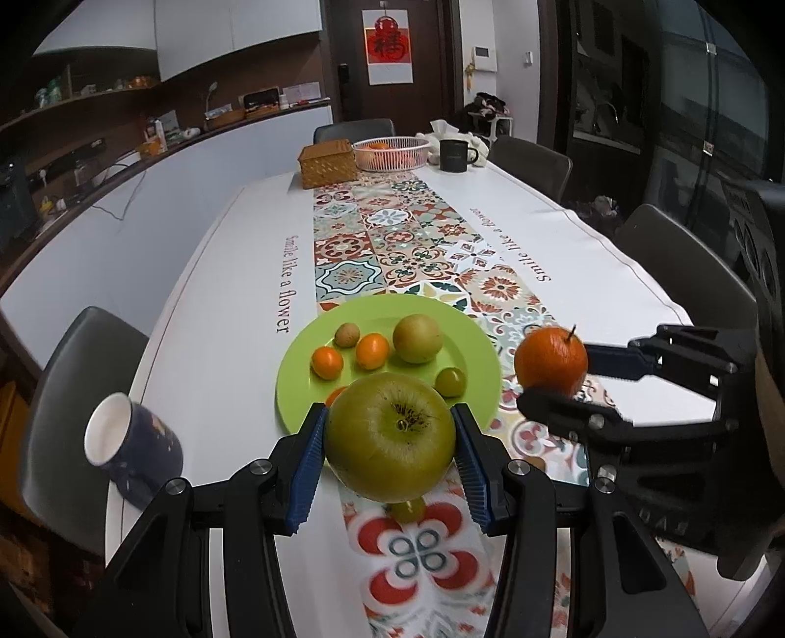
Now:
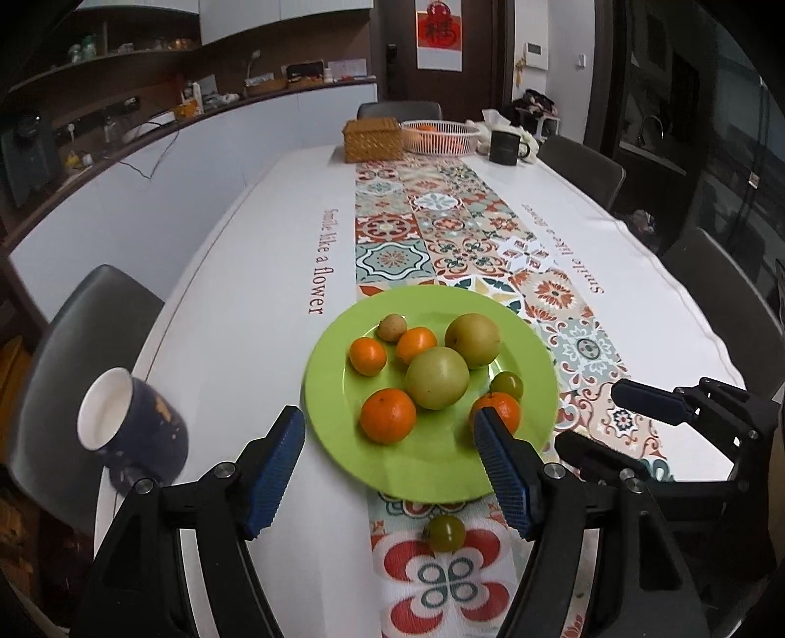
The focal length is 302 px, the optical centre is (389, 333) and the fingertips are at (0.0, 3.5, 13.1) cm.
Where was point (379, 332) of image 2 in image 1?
[337, 340]
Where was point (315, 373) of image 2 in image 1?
[284, 382]
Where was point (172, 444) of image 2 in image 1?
[169, 456]
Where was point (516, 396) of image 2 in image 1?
[460, 388]
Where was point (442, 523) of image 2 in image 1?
[404, 499]
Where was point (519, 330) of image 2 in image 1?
[463, 325]
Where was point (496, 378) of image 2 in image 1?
[440, 373]
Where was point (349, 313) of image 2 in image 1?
[310, 328]
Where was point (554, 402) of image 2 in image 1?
[498, 384]
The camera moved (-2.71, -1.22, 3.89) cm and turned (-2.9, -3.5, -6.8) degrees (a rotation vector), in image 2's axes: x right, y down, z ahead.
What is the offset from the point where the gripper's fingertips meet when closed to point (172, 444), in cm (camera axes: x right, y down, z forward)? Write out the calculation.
Match in image 1: (169, 456)
Lens distortion: noticeable, but triangulation still works here
Corrected for the turn = (169, 456) rotated by (2.9, 3.5, 6.8) degrees = (188, 410)
Disparity in y = 410 − 444 = -34 px
Pixels from centre = 410 − 333 = 77 px
Depth = (focal length × move down − pixels from centre × move ahead) ÷ disparity = (302 × (-1.22) − 77 × 3.89) ÷ (-34) = (-368.44 − 299.53) ÷ (-34) = -667.97 ÷ (-34) = 19.6 cm
Right of the camera ≈ -18.4 cm
Down from the camera ≈ 9.5 cm
From the fingertips = (right, down, depth) − fingertips = (-18.4, 9.5, 19.6) − (0.0, 3.5, 13.1) = (-18.4, 6.0, 6.5) cm
Between the fingers? no
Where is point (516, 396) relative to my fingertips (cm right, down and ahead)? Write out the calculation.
Match in image 1: (460, 388)
Lens distortion: too large to triangulate
Depth ≈ 22.8 cm
Right of the camera ≈ 10.4 cm
Down from the camera ≈ 5.1 cm
From the fingertips = (right, down, depth) − fingertips = (10.4, 5.1, 22.8) − (0.0, 3.5, 13.1) = (10.4, 1.6, 9.7) cm
Between the fingers? no
